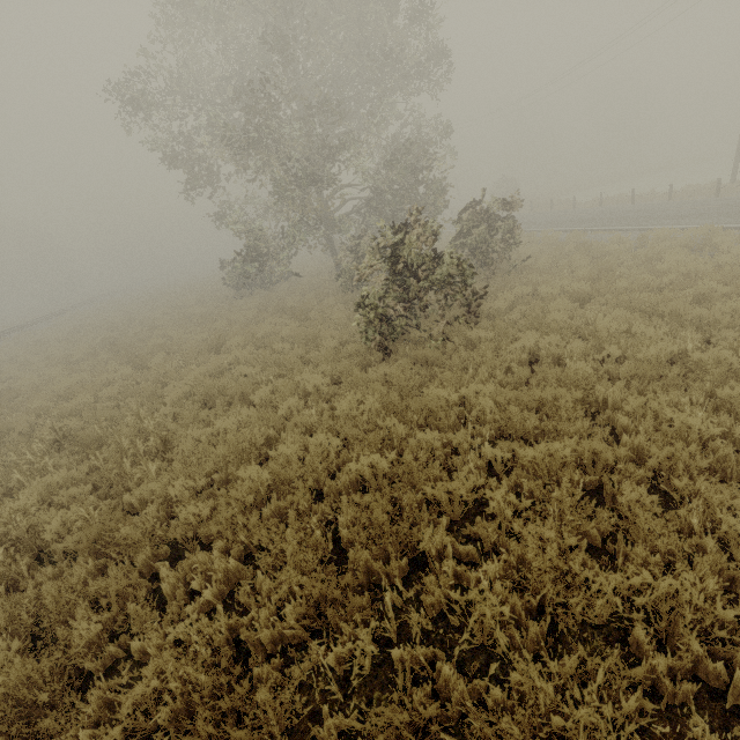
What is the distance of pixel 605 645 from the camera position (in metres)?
3.08

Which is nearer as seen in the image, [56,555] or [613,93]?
[56,555]

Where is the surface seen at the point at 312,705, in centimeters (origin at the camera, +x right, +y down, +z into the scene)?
(-45, 266, 293)

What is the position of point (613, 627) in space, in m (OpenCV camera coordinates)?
(2.10, 2.22, 3.19)

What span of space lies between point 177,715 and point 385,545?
88.9 inches

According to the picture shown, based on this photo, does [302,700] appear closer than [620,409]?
Yes

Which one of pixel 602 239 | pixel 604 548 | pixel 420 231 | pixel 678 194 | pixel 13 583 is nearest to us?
pixel 604 548

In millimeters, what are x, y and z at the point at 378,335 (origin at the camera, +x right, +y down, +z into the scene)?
(210, -825, 8945)

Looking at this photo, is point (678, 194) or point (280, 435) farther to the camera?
point (678, 194)

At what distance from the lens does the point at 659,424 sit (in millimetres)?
4945

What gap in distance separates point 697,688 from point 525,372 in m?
4.68

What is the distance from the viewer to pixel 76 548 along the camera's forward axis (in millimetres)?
5082

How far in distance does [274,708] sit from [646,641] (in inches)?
118

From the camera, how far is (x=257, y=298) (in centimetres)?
2033

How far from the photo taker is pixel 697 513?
3602 millimetres

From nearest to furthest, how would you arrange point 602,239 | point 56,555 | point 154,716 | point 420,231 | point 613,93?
1. point 154,716
2. point 56,555
3. point 420,231
4. point 602,239
5. point 613,93

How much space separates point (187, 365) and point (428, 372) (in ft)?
27.6

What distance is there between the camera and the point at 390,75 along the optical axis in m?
17.5

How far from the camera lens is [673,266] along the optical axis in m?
10.2

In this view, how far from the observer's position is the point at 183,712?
10.4 feet

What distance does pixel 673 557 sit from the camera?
3518mm

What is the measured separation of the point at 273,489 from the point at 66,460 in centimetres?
529

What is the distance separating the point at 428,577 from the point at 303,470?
7.67ft
